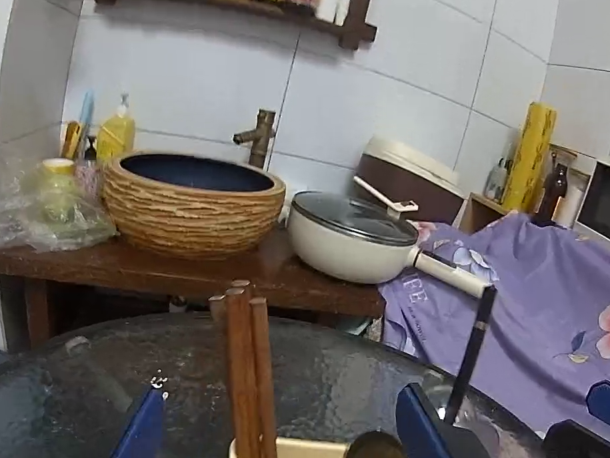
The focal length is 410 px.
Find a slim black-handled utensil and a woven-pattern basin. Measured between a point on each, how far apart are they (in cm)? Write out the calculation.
Slim black-handled utensil: at (472, 352), depth ≈ 20.4 cm
Woven-pattern basin: at (193, 207), depth ≈ 68.0 cm
Offset across the image ≈ 29.9 cm
Depth offset = 68.0 − 20.4 = 47.6 cm
Total distance = √(offset across the image² + depth offset²) = √(29.9² + 47.6²) = 56.2 cm
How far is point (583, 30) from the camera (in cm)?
89.1
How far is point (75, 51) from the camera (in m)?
0.850
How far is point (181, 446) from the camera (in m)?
0.376
